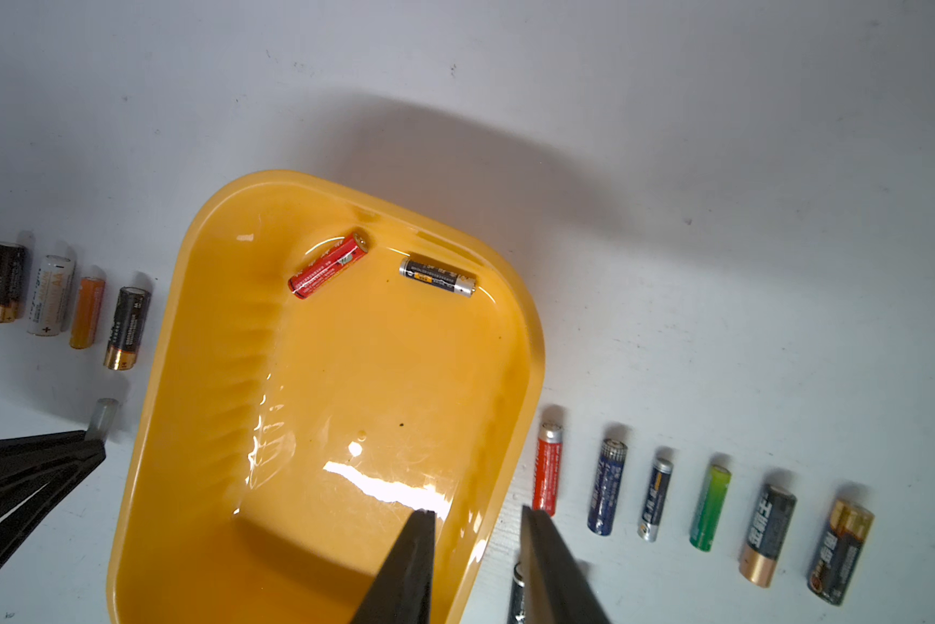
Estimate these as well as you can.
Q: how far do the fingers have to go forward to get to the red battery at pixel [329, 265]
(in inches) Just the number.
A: 5.1
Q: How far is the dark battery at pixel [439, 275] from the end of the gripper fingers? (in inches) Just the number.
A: 5.0
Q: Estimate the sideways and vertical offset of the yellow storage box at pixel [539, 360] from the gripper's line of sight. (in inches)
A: 1.0 to the right and 0.5 up
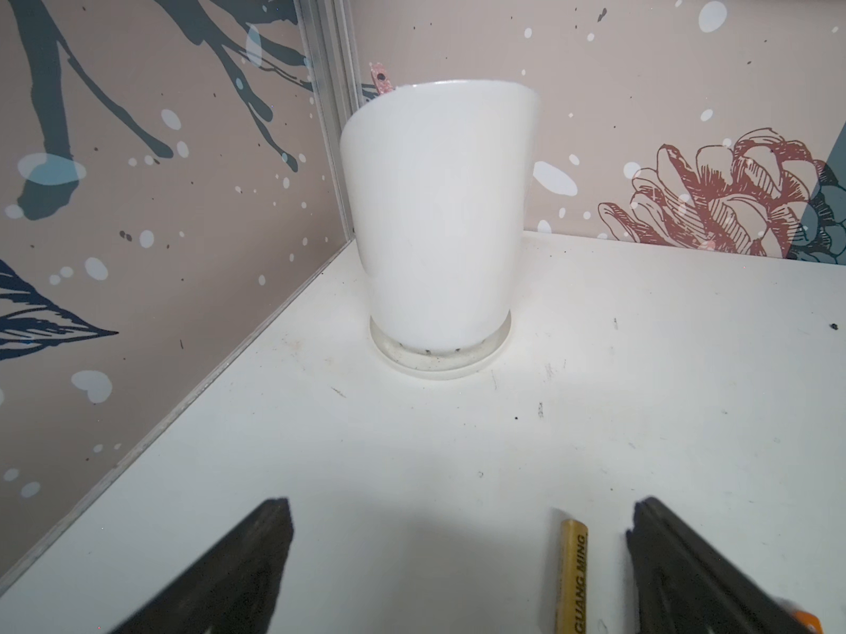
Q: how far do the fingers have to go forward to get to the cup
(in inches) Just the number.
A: 5.5
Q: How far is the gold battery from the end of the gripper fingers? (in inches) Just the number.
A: 4.0
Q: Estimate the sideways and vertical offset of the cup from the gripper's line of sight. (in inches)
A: 0.6 to the left and 1.6 up
